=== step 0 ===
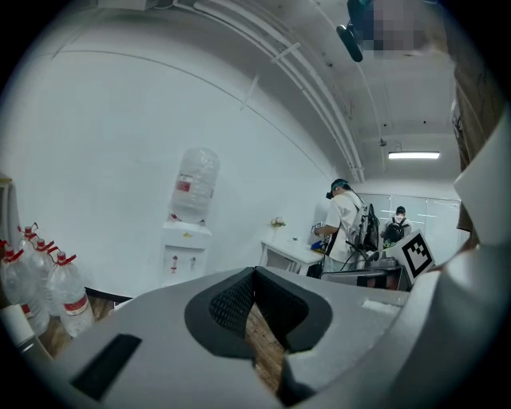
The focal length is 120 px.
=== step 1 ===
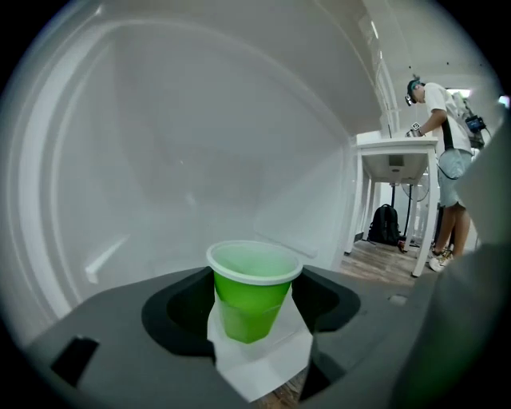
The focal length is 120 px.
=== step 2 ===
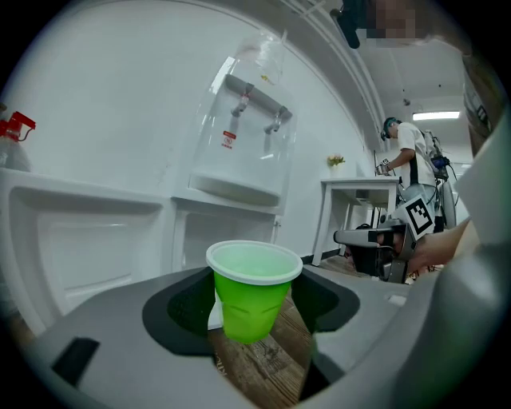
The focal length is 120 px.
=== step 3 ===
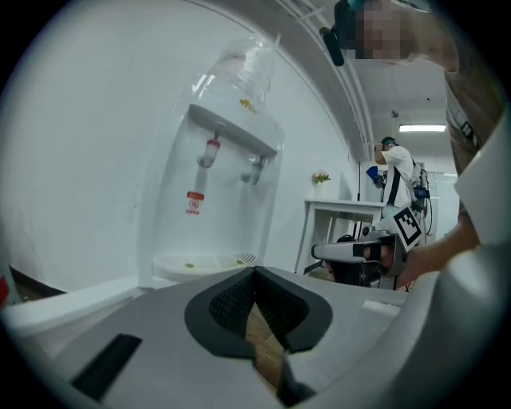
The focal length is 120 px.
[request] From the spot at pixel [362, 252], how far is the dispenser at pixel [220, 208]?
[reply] Approximately 0.27m.
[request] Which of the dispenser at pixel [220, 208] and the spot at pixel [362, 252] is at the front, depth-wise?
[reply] The spot at pixel [362, 252].
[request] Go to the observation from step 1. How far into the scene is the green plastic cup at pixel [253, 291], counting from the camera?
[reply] Approximately 0.06m.
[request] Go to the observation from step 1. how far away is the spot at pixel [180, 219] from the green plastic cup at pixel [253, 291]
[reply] Approximately 0.17m.
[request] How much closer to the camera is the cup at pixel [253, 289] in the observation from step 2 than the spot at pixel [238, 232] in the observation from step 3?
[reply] 0.22m.
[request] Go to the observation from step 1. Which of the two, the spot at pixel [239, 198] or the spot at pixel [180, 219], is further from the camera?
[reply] The spot at pixel [239, 198].
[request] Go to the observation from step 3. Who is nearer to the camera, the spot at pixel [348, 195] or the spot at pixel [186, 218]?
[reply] The spot at pixel [186, 218].
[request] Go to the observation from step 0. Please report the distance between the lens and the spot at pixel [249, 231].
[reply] Approximately 1.29m.
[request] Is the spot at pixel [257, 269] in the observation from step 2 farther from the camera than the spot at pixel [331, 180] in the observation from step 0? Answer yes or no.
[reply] No.
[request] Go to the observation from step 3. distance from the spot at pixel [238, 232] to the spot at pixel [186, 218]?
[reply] Approximately 0.13m.
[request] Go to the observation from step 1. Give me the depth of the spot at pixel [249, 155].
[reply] Approximately 0.21m.
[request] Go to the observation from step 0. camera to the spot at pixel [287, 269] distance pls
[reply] Approximately 1.73m.
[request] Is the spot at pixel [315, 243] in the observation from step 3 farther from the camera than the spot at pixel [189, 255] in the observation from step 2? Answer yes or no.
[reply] Yes.
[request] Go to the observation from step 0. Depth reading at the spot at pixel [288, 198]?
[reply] Approximately 1.64m.
